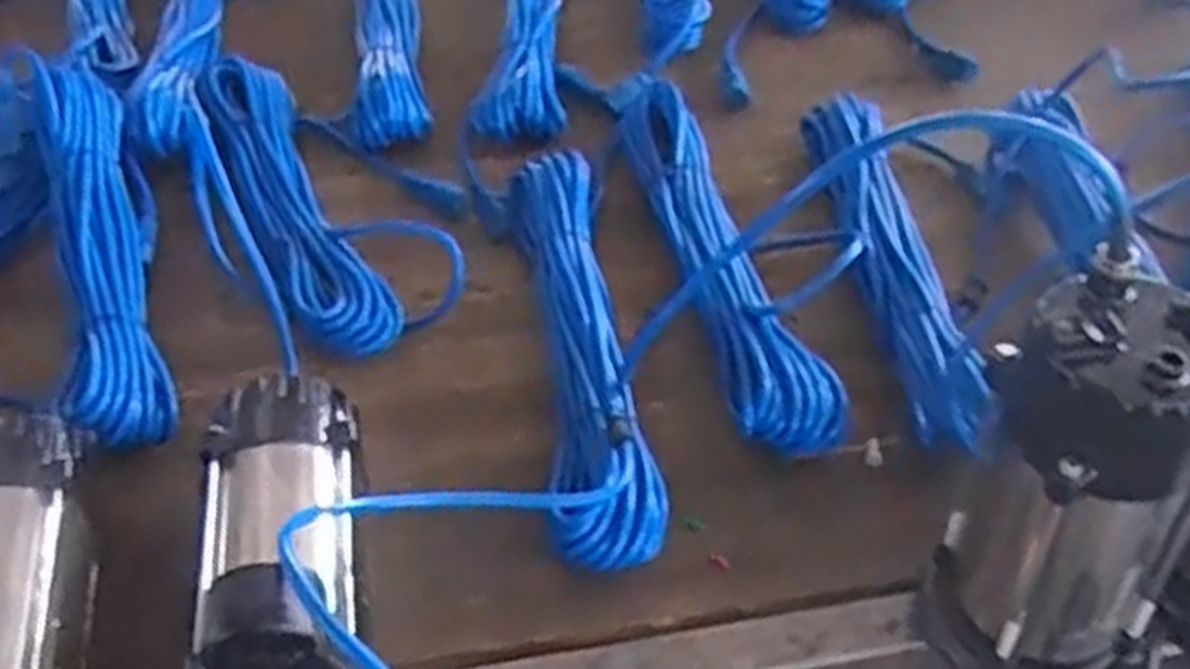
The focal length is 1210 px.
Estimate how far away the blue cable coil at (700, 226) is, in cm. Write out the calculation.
Edges: (625, 108), (817, 454)
Physical size ≈ 28.4 cm
Size in the image = √((817 − 625)² + (454 − 108)²) = 396 px
Depth = focal length × physical size / size in the image = 1210 × 28.4 / 396 = 86.8 cm
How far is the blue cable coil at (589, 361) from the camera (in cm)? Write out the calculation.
Edges: (562, 149), (615, 570)
Physical size ≈ 28.7 cm
Size in the image = √((615 − 562)² + (570 − 149)²) = 424 px
Depth = focal length × physical size / size in the image = 1210 × 28.7 / 424 = 81.9 cm
